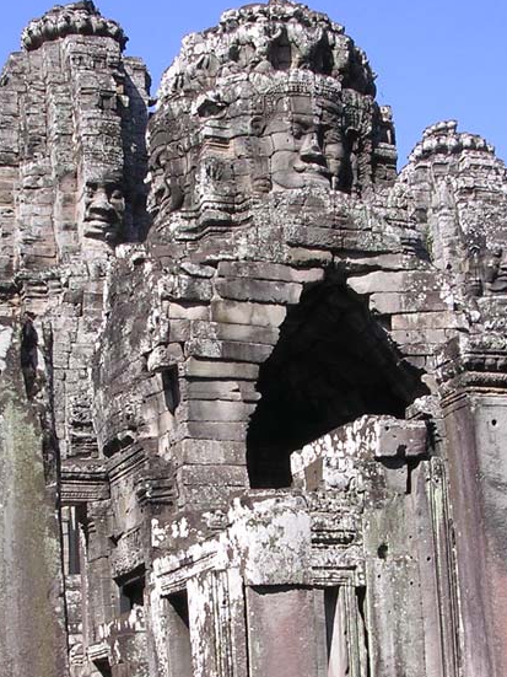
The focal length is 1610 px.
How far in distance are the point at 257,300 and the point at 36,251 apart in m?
14.9

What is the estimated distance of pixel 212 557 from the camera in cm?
1085

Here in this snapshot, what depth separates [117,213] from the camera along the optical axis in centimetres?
2976

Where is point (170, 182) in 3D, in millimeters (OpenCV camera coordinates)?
(-896, -1673, 17522)

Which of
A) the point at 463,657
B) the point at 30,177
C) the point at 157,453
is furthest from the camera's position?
the point at 30,177

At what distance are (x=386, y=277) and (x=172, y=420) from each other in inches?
107

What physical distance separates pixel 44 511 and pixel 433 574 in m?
5.24

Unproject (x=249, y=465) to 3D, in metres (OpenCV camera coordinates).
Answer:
(-0.04, 1.49, 18.93)

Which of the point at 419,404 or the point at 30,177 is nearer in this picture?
the point at 419,404

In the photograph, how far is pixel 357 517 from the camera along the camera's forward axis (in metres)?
11.9

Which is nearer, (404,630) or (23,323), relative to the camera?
(23,323)

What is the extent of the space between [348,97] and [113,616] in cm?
612

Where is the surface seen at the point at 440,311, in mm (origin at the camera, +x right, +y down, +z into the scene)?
(1874, -271, 16215)

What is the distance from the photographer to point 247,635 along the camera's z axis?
10085 mm

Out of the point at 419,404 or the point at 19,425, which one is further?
the point at 419,404

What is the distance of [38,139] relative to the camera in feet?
102

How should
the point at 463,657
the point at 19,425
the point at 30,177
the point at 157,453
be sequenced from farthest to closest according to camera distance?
the point at 30,177, the point at 157,453, the point at 463,657, the point at 19,425

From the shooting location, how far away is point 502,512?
10696 millimetres

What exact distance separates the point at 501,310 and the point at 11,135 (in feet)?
63.5

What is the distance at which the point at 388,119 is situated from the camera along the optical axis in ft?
61.5

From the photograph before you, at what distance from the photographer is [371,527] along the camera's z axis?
11857 millimetres

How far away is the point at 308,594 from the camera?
1016 centimetres

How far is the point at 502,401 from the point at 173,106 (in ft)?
25.4
